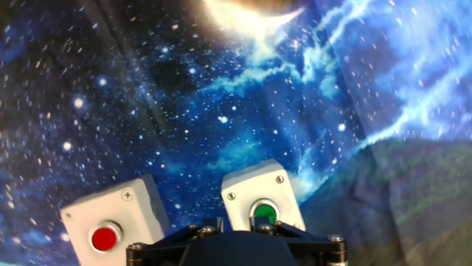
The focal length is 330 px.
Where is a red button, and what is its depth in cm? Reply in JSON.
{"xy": [104, 237], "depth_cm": 31.5}
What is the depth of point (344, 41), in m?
0.40
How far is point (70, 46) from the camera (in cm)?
38.8
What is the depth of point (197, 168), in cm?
40.8
